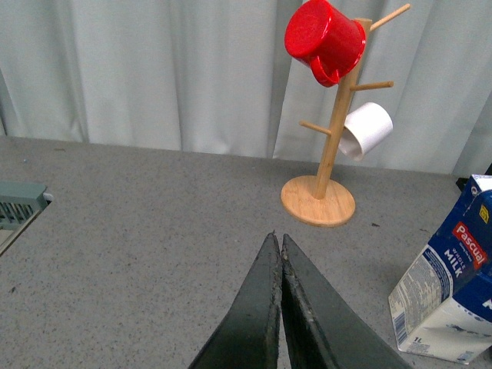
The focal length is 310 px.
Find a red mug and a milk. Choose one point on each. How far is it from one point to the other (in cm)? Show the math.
Red mug: at (323, 39), depth ≈ 32.7 cm
Milk: at (450, 285), depth ≈ 28.5 cm
Offset in the image plane ≈ 27.3 cm
Depth offset = 32.7 − 28.5 = 4.2 cm
Straight-line distance = √(offset in the image plane² + depth offset²) = √(27.3² + 4.2²) = 27.6 cm
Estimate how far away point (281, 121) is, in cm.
58.5
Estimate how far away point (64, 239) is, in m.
0.437
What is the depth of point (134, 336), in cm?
33.2
